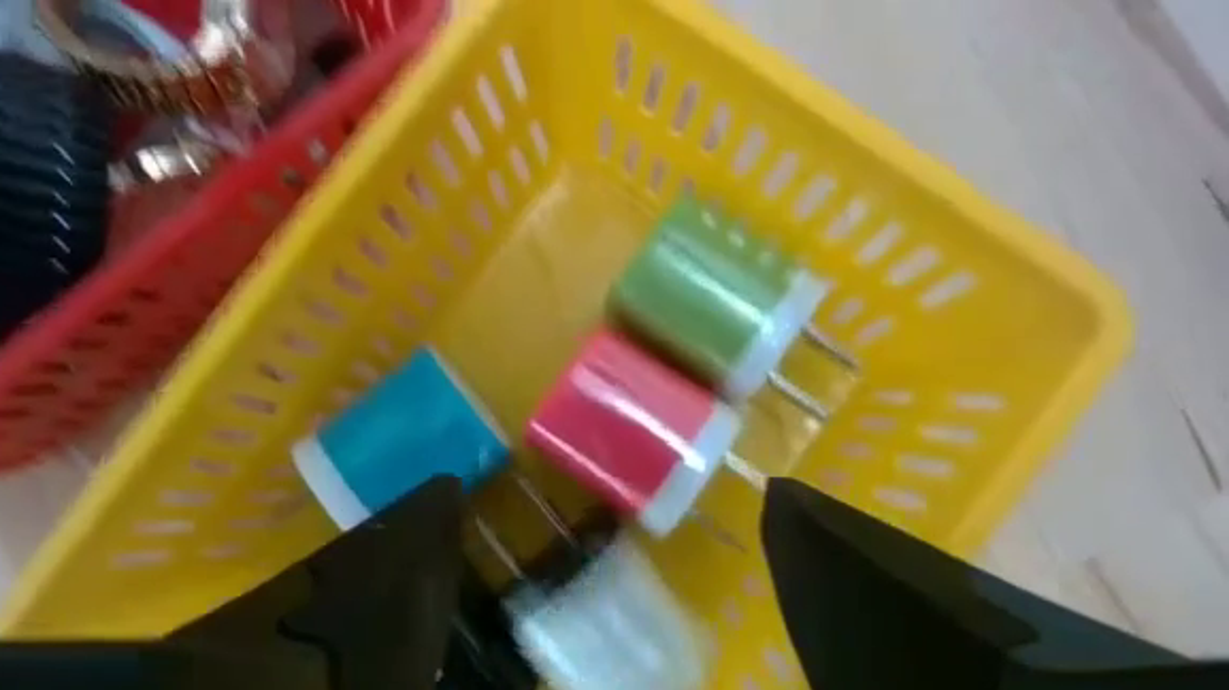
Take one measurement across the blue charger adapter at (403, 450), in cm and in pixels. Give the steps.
Physical span ≈ 3.3 cm
Edge pixels: (325, 513), (472, 396)
Span in the image = √((472 − 325)² + (513 − 396)²) = 188 px
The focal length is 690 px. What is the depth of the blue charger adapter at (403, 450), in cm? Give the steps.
Distance from the camera = focal length × physical span / span in the image = 690 × 3.3 / 188 = 12.1 cm
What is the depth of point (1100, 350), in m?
0.103
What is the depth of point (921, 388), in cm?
13.8
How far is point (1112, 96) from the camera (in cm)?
15.9
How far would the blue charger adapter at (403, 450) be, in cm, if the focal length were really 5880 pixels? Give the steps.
Distance from the camera = focal length × physical span / span in the image = 5880 × 3.3 / 188 = 103.2 cm
